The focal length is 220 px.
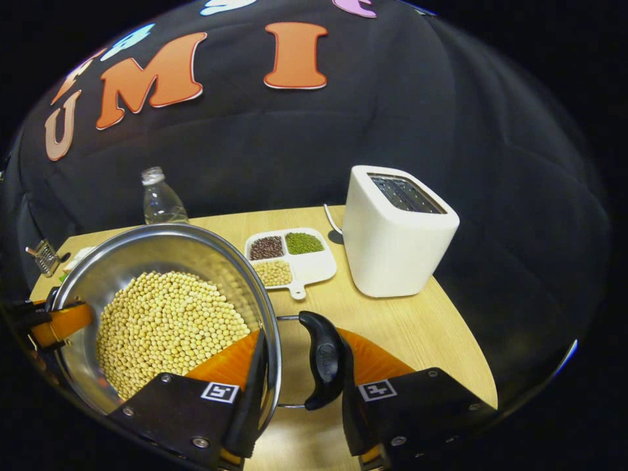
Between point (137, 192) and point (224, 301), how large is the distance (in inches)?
23.60

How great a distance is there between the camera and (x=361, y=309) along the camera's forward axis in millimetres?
307

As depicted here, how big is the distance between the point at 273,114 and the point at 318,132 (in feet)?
0.429

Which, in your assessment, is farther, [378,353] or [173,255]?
[173,255]

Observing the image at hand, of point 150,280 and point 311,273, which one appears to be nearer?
point 150,280

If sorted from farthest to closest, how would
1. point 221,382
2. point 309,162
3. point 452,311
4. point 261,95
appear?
point 309,162, point 261,95, point 452,311, point 221,382

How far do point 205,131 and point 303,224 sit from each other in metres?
0.382

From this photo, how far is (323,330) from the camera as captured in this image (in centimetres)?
12.2

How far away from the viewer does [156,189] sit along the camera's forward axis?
225 mm

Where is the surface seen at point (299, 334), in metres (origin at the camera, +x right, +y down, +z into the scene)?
(-0.018, 0.156, 0.271)

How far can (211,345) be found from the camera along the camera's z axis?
15.5 cm

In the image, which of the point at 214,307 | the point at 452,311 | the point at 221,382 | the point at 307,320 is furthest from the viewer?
the point at 452,311

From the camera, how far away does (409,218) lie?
240 mm

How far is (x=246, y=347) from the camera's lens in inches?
4.18

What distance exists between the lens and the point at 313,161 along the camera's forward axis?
58.5cm

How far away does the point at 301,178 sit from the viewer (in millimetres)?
611

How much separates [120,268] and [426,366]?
1.409 feet

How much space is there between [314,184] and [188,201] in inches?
15.35

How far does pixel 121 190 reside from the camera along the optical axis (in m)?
0.469

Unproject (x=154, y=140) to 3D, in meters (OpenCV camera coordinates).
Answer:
(-0.421, -0.315, 0.415)

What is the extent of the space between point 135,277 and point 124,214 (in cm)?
55.7

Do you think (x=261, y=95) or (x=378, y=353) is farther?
(x=261, y=95)

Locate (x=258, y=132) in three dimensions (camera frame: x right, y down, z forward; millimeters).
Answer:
(-135, -311, 495)
